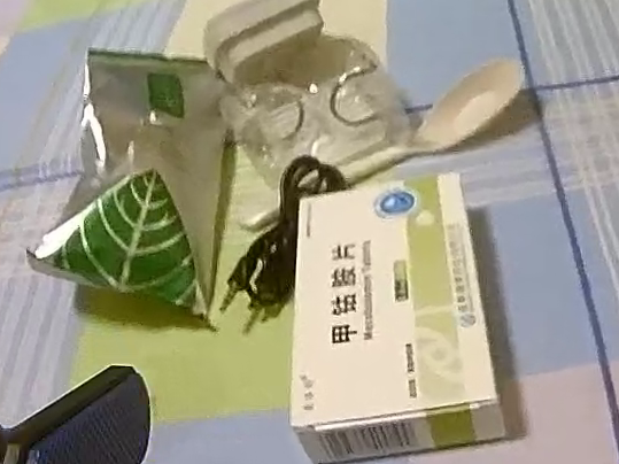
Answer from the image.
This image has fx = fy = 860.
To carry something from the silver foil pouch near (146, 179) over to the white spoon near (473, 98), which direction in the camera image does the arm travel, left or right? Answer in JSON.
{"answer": "right"}

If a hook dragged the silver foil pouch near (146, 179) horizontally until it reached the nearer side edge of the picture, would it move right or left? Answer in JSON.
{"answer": "left"}

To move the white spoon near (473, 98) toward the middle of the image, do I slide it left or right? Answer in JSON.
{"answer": "left"}

